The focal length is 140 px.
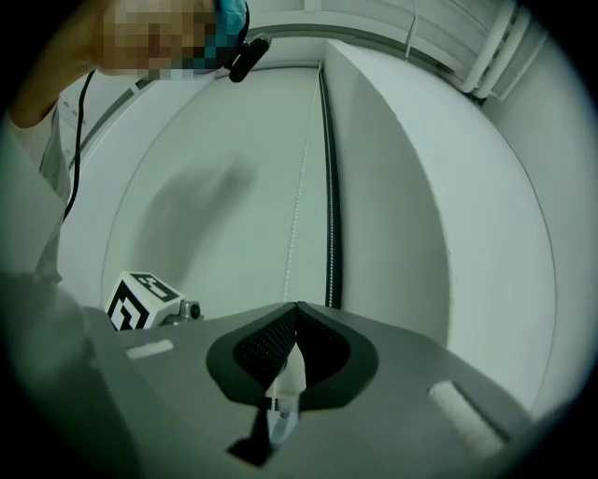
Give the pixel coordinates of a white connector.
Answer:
(285,379)

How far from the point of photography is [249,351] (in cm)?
5.5

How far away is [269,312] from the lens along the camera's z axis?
8.8 centimetres

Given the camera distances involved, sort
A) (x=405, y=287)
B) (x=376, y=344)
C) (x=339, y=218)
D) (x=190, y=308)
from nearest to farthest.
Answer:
1. (x=376, y=344)
2. (x=405, y=287)
3. (x=190, y=308)
4. (x=339, y=218)

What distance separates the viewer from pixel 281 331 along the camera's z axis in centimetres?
8.3

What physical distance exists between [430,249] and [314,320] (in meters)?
0.084

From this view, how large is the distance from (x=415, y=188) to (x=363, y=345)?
0.330 ft

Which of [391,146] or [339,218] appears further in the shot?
[339,218]

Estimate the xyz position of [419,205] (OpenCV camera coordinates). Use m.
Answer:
(0.080, -0.021, 0.077)

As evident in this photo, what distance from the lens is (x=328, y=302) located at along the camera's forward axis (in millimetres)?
244

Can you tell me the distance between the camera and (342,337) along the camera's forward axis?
5.8 centimetres

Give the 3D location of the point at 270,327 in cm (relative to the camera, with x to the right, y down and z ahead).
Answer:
(-1.7, 5.1, 7.1)

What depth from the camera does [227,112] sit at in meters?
0.402

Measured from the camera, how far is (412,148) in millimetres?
76

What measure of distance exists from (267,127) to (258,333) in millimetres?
495

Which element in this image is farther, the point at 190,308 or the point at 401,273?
the point at 190,308

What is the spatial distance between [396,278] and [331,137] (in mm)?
409

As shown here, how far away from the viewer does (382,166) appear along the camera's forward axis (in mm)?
123
